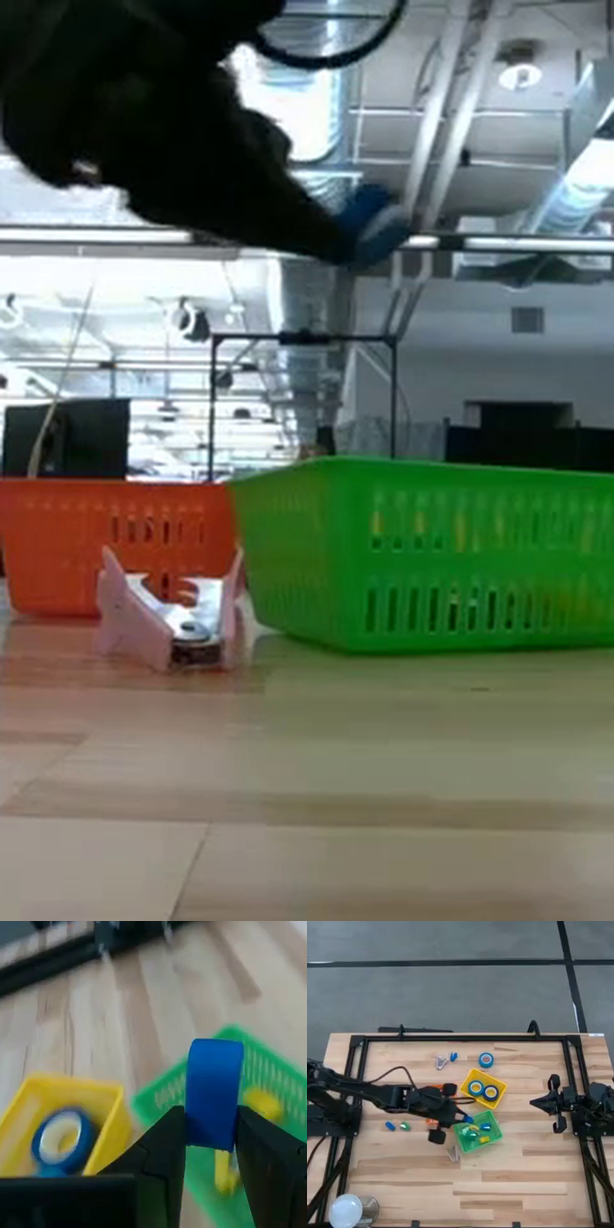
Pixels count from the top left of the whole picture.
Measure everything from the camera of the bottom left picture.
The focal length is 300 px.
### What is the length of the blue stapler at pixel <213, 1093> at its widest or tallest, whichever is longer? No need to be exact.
4 cm

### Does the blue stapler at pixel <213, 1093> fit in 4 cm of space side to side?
Yep

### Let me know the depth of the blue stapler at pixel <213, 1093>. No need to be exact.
10 cm

